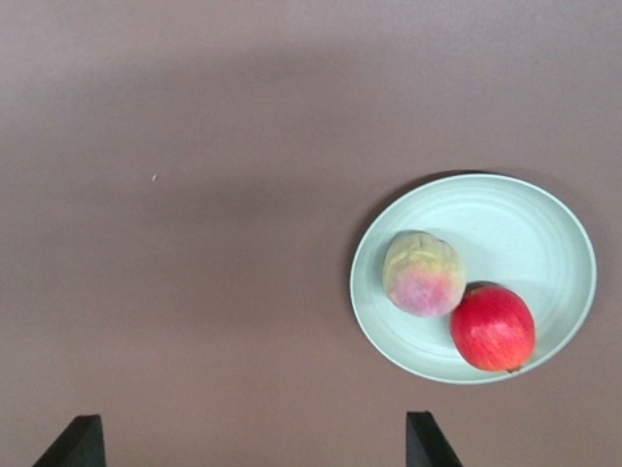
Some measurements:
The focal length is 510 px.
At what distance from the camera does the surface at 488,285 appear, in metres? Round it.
about 0.51 metres
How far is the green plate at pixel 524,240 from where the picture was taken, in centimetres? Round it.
about 49 centimetres
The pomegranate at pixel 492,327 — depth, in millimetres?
about 468 millimetres
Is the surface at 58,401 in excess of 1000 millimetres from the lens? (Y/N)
N
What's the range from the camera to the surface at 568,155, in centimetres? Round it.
about 46 centimetres
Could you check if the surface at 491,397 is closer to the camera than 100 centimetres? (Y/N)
Y
